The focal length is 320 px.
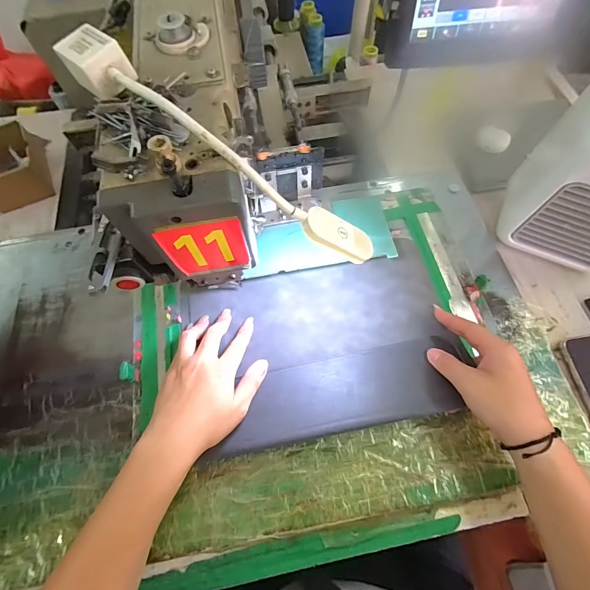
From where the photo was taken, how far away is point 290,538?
34.4cm

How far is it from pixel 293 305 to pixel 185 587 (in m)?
0.333

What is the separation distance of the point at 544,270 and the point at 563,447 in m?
0.280

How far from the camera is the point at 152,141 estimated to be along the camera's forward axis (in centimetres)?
22.1

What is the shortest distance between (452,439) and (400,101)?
0.520 meters

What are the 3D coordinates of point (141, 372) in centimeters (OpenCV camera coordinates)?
(-19.8, 10.0, 40.7)

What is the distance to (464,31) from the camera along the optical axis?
1.153ft

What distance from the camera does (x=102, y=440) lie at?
37.7 centimetres

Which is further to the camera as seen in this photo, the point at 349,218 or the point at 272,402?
the point at 349,218

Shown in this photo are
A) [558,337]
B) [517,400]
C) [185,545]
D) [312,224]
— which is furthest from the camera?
[558,337]

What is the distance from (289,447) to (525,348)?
32.8cm

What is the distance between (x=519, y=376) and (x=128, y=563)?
406 millimetres

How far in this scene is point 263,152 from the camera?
0.402 meters

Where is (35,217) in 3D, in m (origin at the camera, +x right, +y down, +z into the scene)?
(-0.426, -0.127, 0.519)

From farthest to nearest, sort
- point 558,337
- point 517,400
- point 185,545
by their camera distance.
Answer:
point 558,337, point 185,545, point 517,400

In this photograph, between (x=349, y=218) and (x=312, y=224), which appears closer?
(x=312, y=224)

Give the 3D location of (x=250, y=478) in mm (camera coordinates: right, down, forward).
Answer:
(-50, 210, 361)

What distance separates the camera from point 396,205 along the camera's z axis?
1.642 ft

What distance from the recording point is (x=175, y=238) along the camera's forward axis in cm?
25.6

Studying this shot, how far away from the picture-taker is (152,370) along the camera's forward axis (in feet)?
1.347

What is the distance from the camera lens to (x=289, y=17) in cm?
73.5

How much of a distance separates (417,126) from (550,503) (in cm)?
53.6

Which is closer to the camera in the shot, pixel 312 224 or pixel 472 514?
pixel 312 224
